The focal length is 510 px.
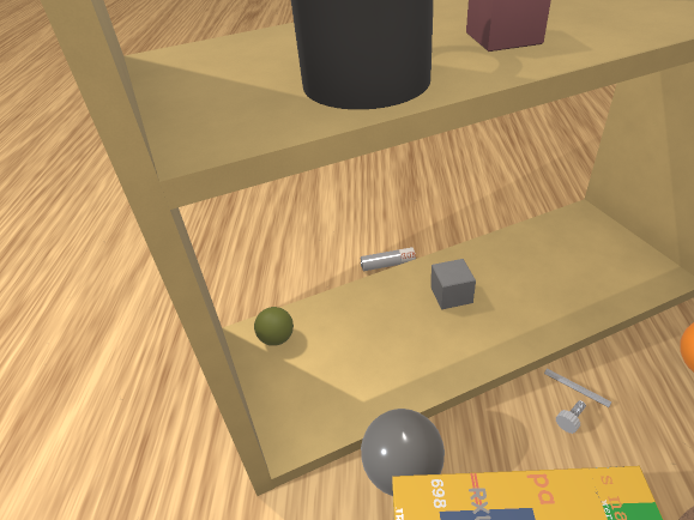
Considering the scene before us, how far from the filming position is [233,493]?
0.43 metres

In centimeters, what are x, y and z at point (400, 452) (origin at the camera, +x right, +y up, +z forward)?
(4.0, -14.3, 37.8)

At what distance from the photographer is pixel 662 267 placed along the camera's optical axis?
565 mm

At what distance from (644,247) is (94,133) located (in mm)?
920

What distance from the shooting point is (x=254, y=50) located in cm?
34.8

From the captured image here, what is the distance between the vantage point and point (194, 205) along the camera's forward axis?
2.474ft

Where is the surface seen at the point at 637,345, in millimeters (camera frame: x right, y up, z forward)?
(292, -86, 508)

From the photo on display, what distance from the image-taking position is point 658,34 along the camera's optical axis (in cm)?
32.1

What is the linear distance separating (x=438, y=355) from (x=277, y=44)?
314 mm

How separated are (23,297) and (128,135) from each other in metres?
0.53

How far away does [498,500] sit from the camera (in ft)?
1.05

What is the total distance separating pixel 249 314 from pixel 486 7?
398 mm

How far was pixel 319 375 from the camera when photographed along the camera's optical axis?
493 millimetres

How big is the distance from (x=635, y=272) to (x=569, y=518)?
346mm

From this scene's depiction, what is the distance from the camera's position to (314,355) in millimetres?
511

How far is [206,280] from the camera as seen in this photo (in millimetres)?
629

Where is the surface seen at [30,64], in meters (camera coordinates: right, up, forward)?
(-0.773, 0.479, 1.268)

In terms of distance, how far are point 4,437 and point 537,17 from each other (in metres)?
0.57
